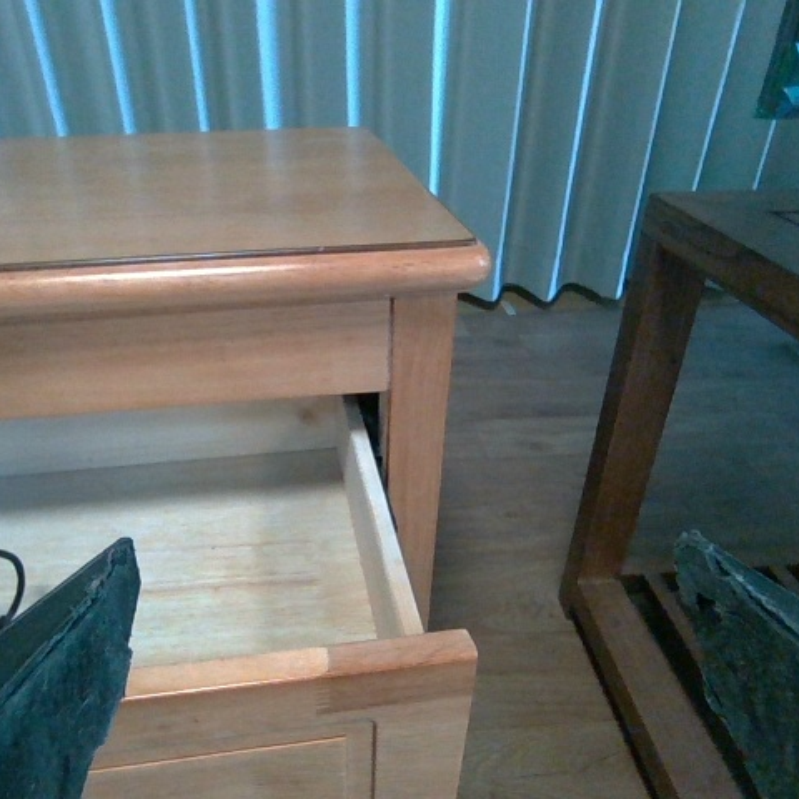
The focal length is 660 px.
What's the approach-axis offset to the open drawer at (368, 518) from the fingertips?
8.9 inches.

